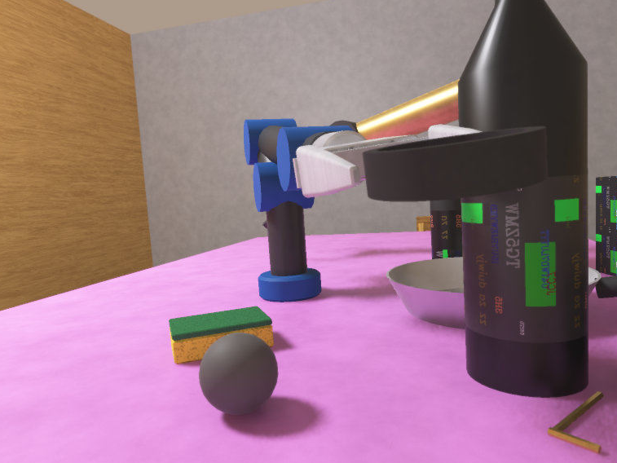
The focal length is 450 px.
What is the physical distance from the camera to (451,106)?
30.61 inches

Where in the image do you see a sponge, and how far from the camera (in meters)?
(213, 327), 0.437 meters

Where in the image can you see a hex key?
(570, 420)

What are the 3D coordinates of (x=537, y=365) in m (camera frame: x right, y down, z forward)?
(0.161, 0.095, 0.313)

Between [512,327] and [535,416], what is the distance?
5.9cm

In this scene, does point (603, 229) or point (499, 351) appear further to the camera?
point (603, 229)

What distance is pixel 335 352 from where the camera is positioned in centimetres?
42.9

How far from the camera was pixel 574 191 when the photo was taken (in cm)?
30.5

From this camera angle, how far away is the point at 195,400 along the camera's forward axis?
0.34m

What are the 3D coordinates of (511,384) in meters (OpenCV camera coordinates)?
(0.147, 0.111, 0.322)

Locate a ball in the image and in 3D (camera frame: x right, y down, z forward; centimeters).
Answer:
(238,373), at (-4.7, 9.5, 29.5)

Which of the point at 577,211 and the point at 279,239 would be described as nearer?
the point at 577,211

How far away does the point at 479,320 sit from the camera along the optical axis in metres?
0.34

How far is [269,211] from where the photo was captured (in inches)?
25.95

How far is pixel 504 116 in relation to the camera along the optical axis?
0.31 metres

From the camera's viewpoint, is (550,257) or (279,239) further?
(279,239)

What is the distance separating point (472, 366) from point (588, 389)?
0.08 m

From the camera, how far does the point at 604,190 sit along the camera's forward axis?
2.243 feet

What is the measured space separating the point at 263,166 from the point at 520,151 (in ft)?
1.56

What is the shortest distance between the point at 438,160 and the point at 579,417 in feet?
0.69
